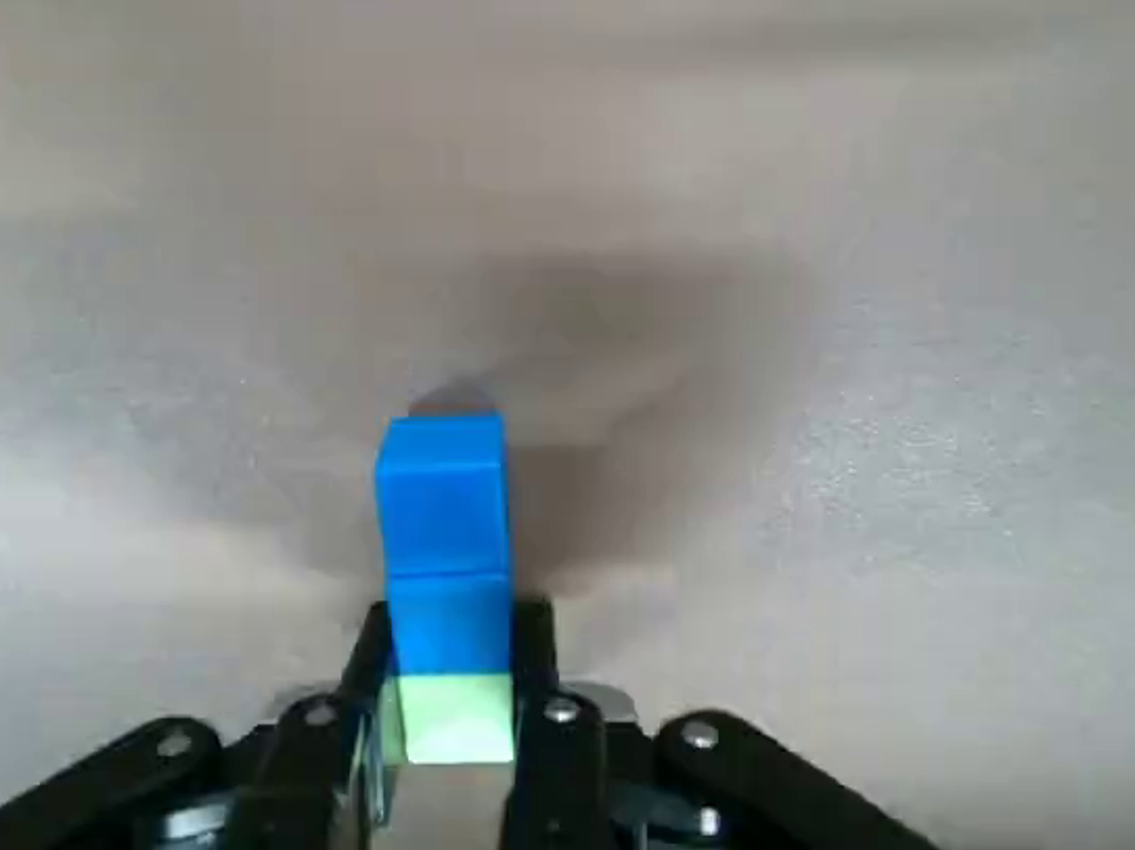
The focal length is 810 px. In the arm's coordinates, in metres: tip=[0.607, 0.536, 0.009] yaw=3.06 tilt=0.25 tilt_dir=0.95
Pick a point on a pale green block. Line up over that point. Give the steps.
Pale green block: at (459, 717)
Where the gripper would land: (467, 637)
Gap right in the image ≈ 0.004 m
Gap up in the image ≈ 0.003 m
Image right, in the arm's axes = (cos(yaw), sin(yaw)) = (cos(3.06), sin(3.06)) = (-0.997, 0.082)
Image up, in the arm's axes = (-sin(yaw), cos(yaw)) = (-0.082, -0.997)
Move = gap right × image right + gap up × image up = 0.004 × (-0.997, 0.082) + 0.003 × (-0.082, -0.997) = (-0.004, -0.003) m
Target = tip + move = (0.607, 0.536) + (-0.004, -0.003) = (0.603, 0.533) m
Length of the move = √((-0.004)² + (-0.003)²) = 0.005 m
Lined up already (within 0.02 m)? 0.005 < 0.02, so yes
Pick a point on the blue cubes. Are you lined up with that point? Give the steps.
Blue cubes: at (447, 520)
Where the gripper would land: (467, 637)
Gap right in the image ≈ 0.002 m
Gap up in the image ≈ 0.039 m
Image right, in the arm's axes = (cos(yaw), sin(yaw)) = (cos(3.06), sin(3.06)) = (-0.997, 0.082)
Image up, in the arm's axes = (-sin(yaw), cos(yaw)) = (-0.082, -0.997)
Move = gap right × image right + gap up × image up = 0.002 × (-0.997, 0.082) + 0.039 × (-0.082, -0.997) = (-0.005, -0.039) m
Target = tip + move = (0.607, 0.536) + (-0.005, -0.039) = (0.602, 0.497) m
Length of the move = √((-0.005)² + (-0.039)²) = 0.039 m
Lined up (within 0.02 m)? 0.039 ≥ 0.02, so no
